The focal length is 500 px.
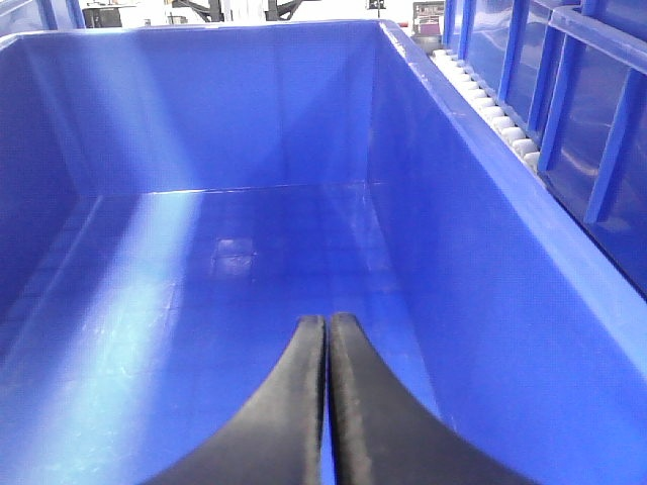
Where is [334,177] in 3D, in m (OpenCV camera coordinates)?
(0.013, -0.055, 0.560)

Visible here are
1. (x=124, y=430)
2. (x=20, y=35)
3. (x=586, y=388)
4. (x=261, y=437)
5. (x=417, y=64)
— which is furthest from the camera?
(x=20, y=35)

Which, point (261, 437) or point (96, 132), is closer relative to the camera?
point (261, 437)

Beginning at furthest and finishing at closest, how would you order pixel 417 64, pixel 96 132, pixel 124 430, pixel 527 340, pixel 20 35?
pixel 96 132 > pixel 20 35 > pixel 417 64 > pixel 124 430 > pixel 527 340

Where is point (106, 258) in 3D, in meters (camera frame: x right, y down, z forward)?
(-0.198, 0.029, 0.462)

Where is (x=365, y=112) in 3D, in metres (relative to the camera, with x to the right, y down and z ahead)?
(0.044, -0.118, 0.518)

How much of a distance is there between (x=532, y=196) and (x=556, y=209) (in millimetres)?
13

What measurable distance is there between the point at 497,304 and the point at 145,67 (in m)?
0.398

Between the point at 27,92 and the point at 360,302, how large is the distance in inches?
14.00

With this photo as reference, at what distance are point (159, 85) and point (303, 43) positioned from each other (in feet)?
0.478

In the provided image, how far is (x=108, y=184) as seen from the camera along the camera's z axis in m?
0.546

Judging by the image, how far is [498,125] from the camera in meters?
0.643

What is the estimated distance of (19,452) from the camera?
0.301m

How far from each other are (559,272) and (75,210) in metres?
0.490

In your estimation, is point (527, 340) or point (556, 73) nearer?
point (527, 340)

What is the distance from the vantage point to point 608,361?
0.510ft

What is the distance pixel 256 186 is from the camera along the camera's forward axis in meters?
0.560

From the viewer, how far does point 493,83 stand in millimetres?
717

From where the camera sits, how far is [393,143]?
42.6cm

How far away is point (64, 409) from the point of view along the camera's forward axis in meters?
0.325

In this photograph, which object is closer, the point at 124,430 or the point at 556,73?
the point at 124,430

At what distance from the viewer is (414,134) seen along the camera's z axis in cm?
35.6

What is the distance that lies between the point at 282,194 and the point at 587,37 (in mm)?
320
